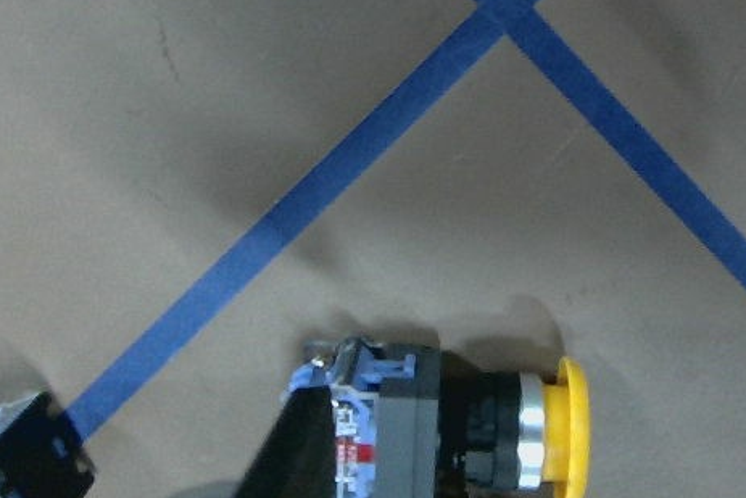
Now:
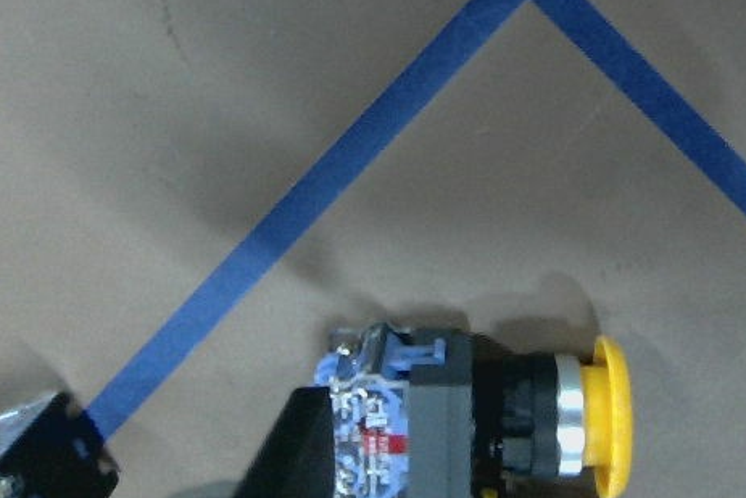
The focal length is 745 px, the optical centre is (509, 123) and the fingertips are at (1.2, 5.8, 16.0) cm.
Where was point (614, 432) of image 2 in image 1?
[572, 449]
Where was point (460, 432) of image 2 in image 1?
[425, 444]
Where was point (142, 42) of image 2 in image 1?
[138, 62]
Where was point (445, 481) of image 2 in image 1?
[409, 491]
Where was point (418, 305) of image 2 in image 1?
[391, 321]
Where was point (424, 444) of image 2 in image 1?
[391, 454]
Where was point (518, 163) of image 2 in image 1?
[492, 188]
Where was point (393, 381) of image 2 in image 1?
[364, 392]
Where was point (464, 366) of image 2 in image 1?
[433, 380]
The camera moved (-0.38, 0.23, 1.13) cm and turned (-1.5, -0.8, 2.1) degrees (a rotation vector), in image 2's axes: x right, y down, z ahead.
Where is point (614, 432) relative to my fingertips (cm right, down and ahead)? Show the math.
In image 1: (572, 449)
Lens distortion: small
Without the rotation = (572, 449) rotated by (1.5, 0.8, -2.1) degrees = (593, 424)
Parallax in x = 593 − 614 = -21 px
Pixels from centre = 593 − 509 = 84 px
Depth = (focal length × move right − pixels from centre × move ahead) ÷ parallax = (745 × (-0.38) − 84 × 1.13) ÷ (-21) = (-283.1 − 94.92) ÷ (-21) = -378.02 ÷ (-21) = 18.0 cm
Right of the camera = (x − centre x) × depth ÷ focal length = (614 − 509) × 18.0 ÷ 745 = 2.5 cm
Down from the camera = (y − centre y) × depth ÷ focal length = (432 − 123) × 18.0 ÷ 745 = 7.5 cm
Offset = (right, down, depth) − fingertips = (2.5, 7.5, 18.0) − (1.2, 5.8, 16.0) = (1.3, 1.7, 2.0) cm
Would the fingertips close on that exact spot? no
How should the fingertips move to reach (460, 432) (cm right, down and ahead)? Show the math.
In image 1: (425, 444)
Lens distortion: small
Without the rotation = (425, 444) rotated by (1.5, 0.8, -2.1) degrees = (448, 423)
Parallax in x = 448 − 460 = -12 px
Pixels from centre = 448 − 509 = -61 px
Depth = (focal length × move right − pixels from centre × move ahead) ÷ parallax = (745 × (-0.38) − (-61) × 1.13) ÷ (-12) = (-283.1 − (-68.93)) ÷ (-12) = -214.17 ÷ (-12) = 17.8 cm
Right of the camera = (x − centre x) × depth ÷ focal length = (460 − 509) × 17.8 ÷ 745 = -1.2 cm
Down from the camera = (y − centre y) × depth ÷ focal length = (432 − 123) × 17.8 ÷ 745 = 7.4 cm
Offset = (right, down, depth) − fingertips = (-1.2, 7.4, 17.8) − (1.2, 5.8, 16.0) = (-2.4, 1.6, 1.8) cm
Would the fingertips close on that exact spot? no
